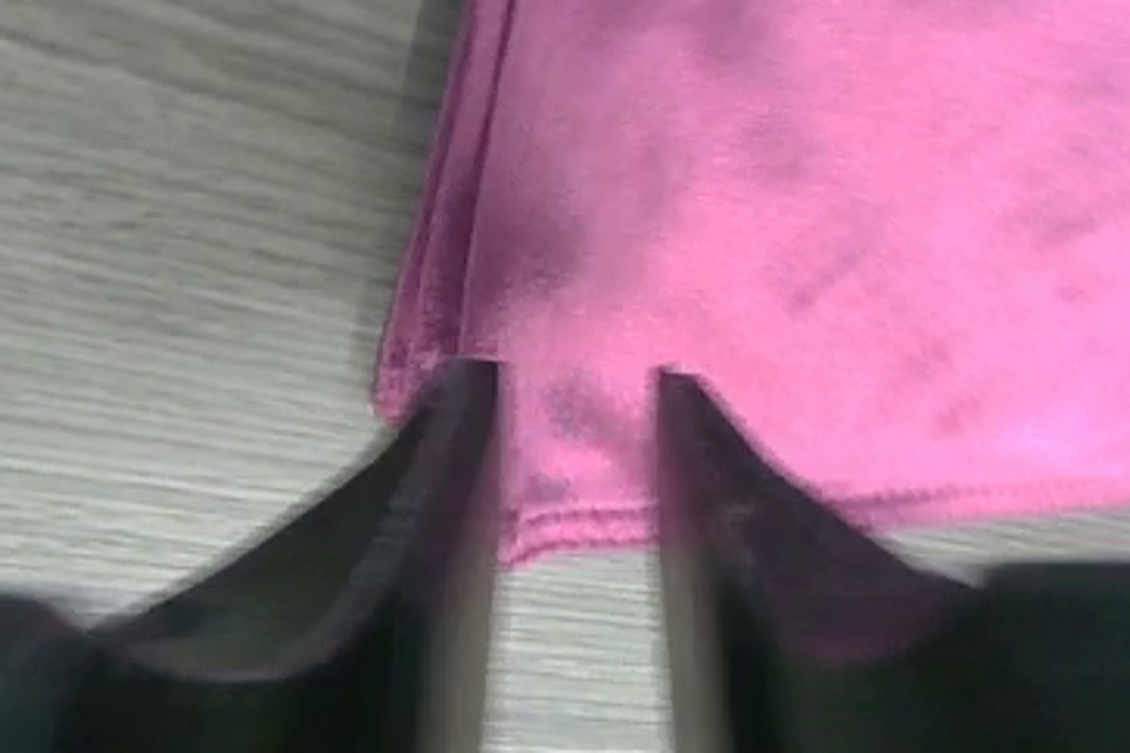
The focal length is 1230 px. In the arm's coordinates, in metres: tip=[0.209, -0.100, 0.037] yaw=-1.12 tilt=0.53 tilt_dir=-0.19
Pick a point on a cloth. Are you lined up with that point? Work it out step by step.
Cloth: pixel (1022, 54)
Spot straight below the gripper: (516, 305)
Error right in the picture ≈ 0.077 m
Error up in the picture ≈ 0.029 m
Picture right, in the arm's axes = (cos(yaw), sin(yaw)) = (cos(-1.12), sin(-1.12)) = (0.436, -0.900)
Picture up, in the arm's axes = (-sin(yaw), cos(yaw)) = (0.900, 0.436)
Move = error right · picture right + error up · picture up = 0.077 · (0.436, -0.900) + 0.029 · (0.900, 0.436) = (0.060, -0.057) m
New position = tip + move = (0.209, -0.100) + (0.060, -0.057) = (0.269, -0.157) m
Distance to move = √(0.060² + (-0.057)²) = 0.083 m
Lined up (within 0.02 m)? 0.083 ≥ 0.02, so no
